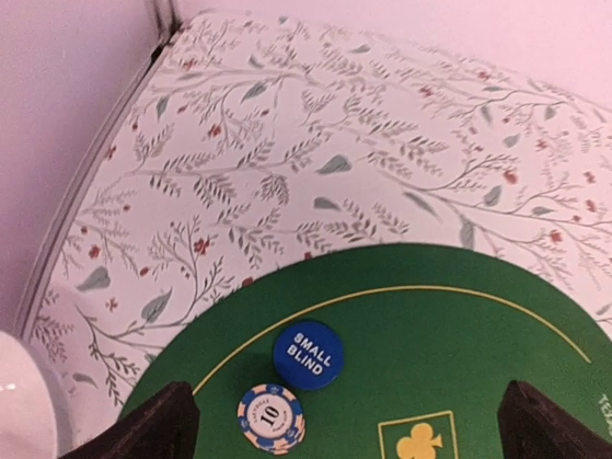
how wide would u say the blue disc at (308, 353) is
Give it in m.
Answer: The blue disc at (308, 353) measures 0.048 m across.
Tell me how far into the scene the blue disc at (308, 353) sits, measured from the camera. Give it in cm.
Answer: Looking through the camera, the blue disc at (308, 353) is about 24.7 cm away.
